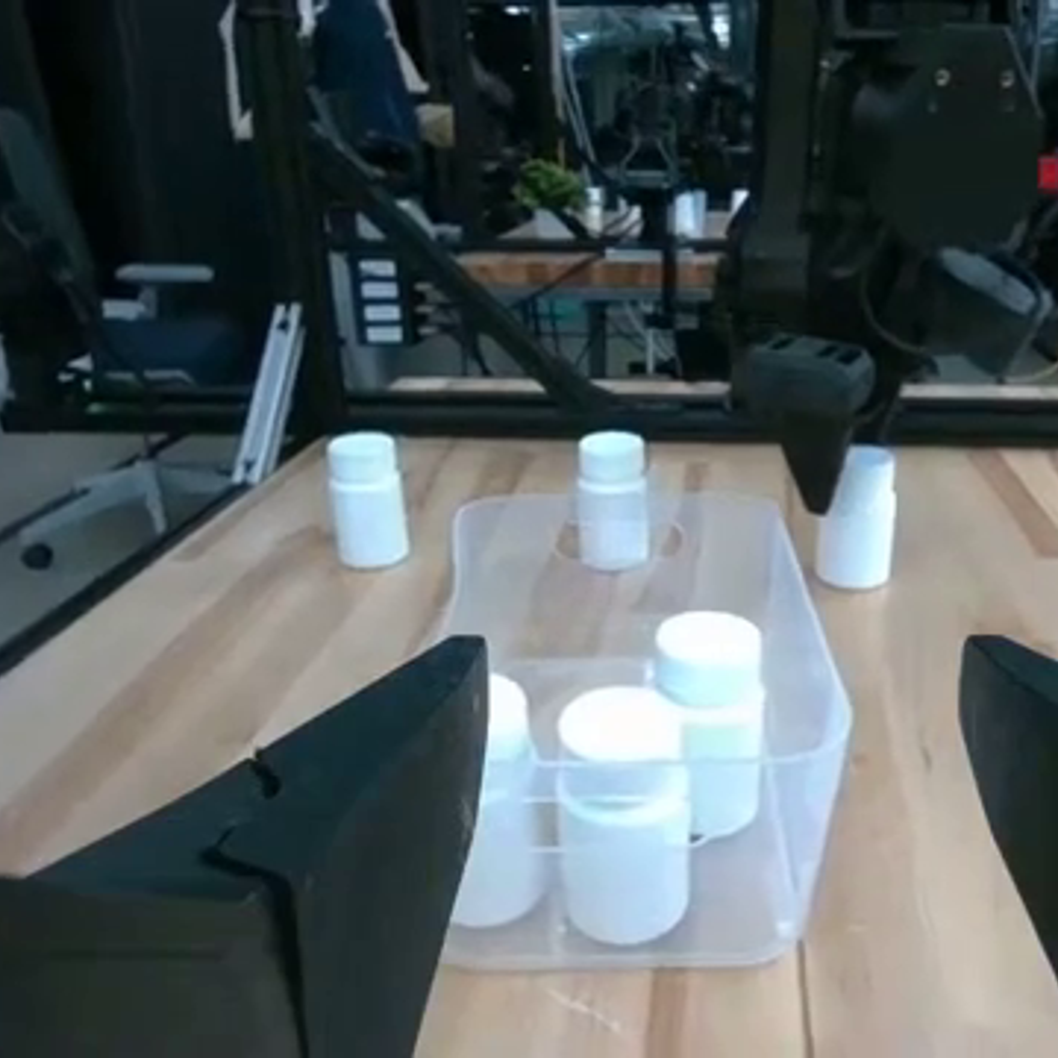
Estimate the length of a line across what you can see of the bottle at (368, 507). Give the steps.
Physical size ≈ 7.7 cm
Endpoints: (359, 432), (376, 569)
Apparent size = √((376 − 359)² + (569 − 432)²) = 138 px
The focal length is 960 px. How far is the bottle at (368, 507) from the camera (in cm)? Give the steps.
Distance = focal length × physical size / apparent size = 960 × 7.7 / 138 = 53.6 cm
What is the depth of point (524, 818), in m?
0.259
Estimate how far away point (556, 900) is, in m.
0.278
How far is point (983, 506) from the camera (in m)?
0.617
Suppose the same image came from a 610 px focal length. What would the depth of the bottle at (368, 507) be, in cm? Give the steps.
Distance = focal length × physical size / apparent size = 610 × 7.7 / 138 = 34.0 cm
